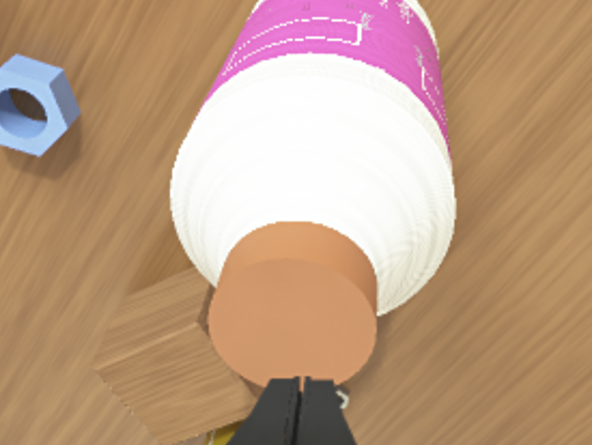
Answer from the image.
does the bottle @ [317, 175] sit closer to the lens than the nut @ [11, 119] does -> Yes
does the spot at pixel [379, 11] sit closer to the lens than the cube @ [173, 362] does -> Yes
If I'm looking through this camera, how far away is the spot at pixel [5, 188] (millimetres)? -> 300
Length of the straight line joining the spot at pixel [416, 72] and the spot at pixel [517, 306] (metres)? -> 0.139
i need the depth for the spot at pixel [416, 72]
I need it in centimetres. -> 19.4
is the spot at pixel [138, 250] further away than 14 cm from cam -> Yes
